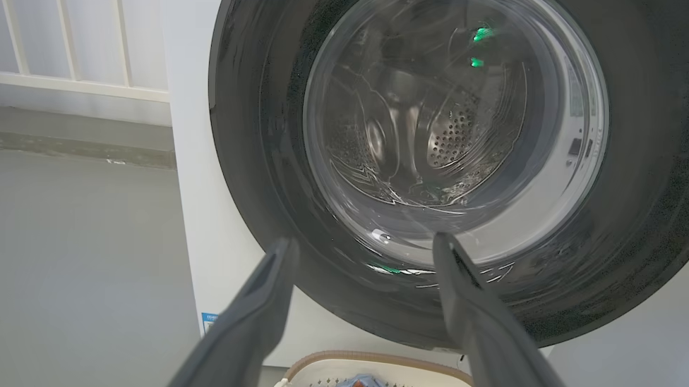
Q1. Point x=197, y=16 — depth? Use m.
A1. About 0.340 m from the camera.

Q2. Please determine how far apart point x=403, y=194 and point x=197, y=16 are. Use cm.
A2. Roughly 29.9 cm in a straight line.

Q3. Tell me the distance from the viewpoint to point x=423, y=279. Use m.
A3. The camera is 0.427 m from point x=423, y=279.

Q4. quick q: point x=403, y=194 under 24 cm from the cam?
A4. no

